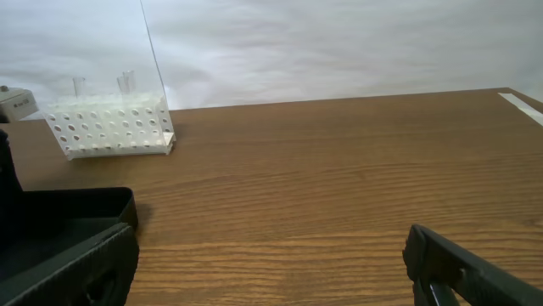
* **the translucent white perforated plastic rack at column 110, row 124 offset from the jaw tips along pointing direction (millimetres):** 337
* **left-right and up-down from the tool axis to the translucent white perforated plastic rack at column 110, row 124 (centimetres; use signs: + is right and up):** (-26, -9)
